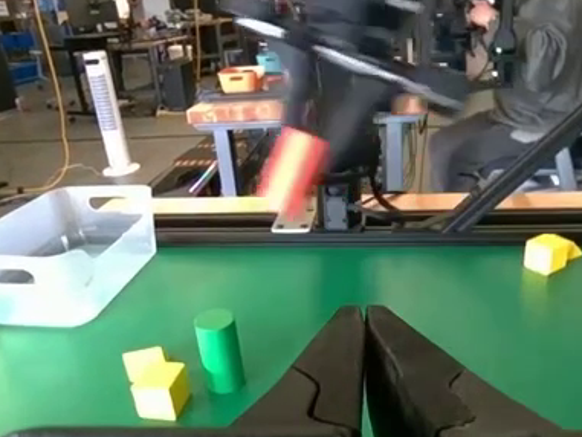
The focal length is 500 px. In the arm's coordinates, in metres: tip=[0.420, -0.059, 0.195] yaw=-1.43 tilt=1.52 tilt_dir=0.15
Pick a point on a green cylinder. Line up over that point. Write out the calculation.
Green cylinder: pixel (217, 346)
Going straight down, the gripper lands: below the image
Offset right in the image ≈ -0.097 m
Offset up in the image ≈ 0.213 m
Image right, in the arm's axes = (cos(yaw), sin(yaw)) = (cos(-1.43), sin(-1.43)) = (0.140, -0.990)
Image up, in the arm's axes = (-sin(yaw), cos(yaw)) = (0.990, 0.140)
Move = offset right × image right + offset up × image up = -0.097 × (0.140, -0.990) + 0.213 × (0.990, 0.140) = (0.197, 0.126) m
Target = tip + move = (0.420, -0.059) + (0.197, 0.126) = (0.617, 0.067) m
Length of the move = √(0.197² + 0.126²) = 0.234 m
Lined up to begin with (within 0.02 m)? 0.234 ≥ 0.02, so no
